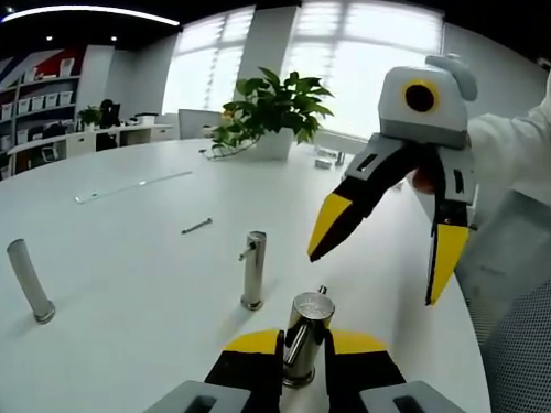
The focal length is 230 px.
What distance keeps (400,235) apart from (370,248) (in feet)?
0.350

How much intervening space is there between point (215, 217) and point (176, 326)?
196mm

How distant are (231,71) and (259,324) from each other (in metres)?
3.604

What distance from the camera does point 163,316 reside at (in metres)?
0.147

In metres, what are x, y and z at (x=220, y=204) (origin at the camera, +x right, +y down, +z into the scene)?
(-0.090, -0.004, 0.374)

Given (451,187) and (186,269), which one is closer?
(451,187)

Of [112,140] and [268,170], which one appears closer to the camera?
[268,170]

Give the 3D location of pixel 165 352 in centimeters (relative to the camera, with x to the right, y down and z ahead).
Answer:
(-7.6, 9.3, 11.8)

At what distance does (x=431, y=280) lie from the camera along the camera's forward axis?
101 mm

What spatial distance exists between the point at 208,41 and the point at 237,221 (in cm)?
415.6

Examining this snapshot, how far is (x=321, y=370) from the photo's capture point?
12.2 centimetres

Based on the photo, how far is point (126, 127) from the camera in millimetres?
2781

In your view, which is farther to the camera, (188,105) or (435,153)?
(188,105)

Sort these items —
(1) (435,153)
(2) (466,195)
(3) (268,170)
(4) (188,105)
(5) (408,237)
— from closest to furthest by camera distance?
1. (2) (466,195)
2. (1) (435,153)
3. (5) (408,237)
4. (3) (268,170)
5. (4) (188,105)

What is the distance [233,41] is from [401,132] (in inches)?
149.11

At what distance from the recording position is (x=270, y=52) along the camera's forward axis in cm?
253.6

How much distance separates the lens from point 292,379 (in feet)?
0.360

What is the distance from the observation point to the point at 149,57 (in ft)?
12.779

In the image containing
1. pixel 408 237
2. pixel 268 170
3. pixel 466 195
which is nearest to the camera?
pixel 466 195

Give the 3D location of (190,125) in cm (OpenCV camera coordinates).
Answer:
(-65.4, -62.2, 160.1)

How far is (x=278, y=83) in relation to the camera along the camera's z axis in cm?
81.2

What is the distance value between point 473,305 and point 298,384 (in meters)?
0.249

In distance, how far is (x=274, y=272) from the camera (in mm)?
223
